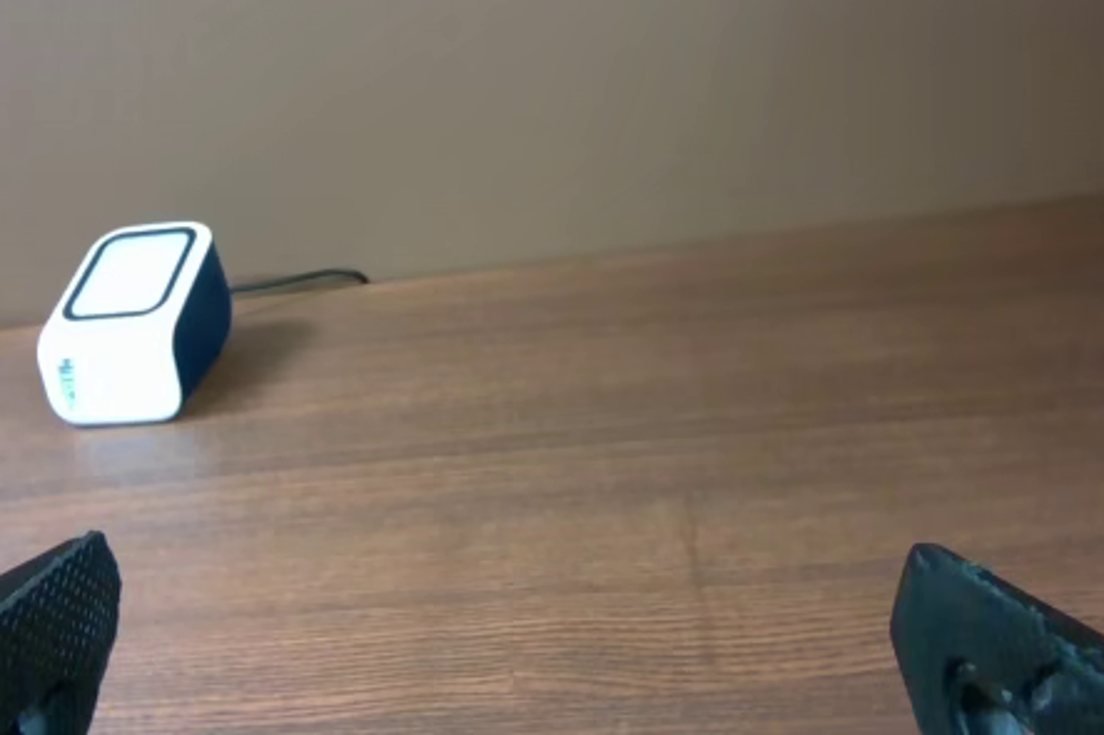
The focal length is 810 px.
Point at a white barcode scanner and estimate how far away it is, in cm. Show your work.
Pixel: (140, 322)
Endpoints: (44, 329), (230, 318)
Apparent size = √((230 − 44)² + (329 − 318)²) = 186 px
True size ≈ 11.3 cm
Distance = focal length × true size ÷ apparent size = 810 × 11.3 ÷ 186 = 49.2 cm
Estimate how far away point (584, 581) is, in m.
0.334
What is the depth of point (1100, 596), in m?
0.296
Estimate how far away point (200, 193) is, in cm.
61.9
